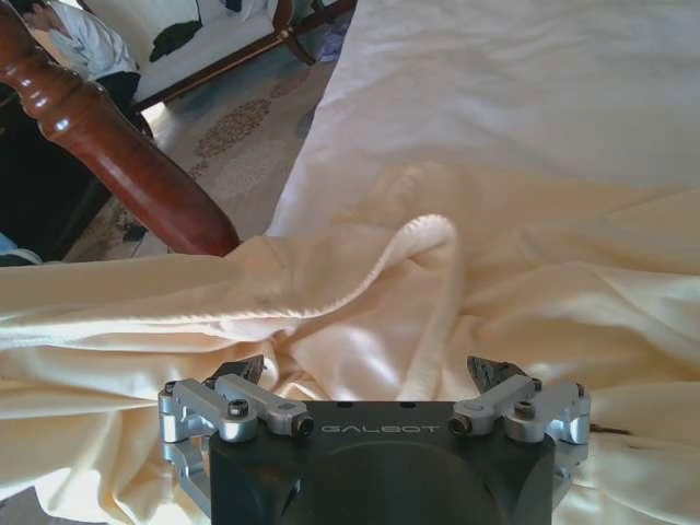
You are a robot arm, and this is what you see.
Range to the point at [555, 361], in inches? 9.4 in
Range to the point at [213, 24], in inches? 121.8 in
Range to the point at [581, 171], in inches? 13.8 in
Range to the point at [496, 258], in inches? 12.6 in
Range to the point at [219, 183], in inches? 88.9 in
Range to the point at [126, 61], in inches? 121.4 in
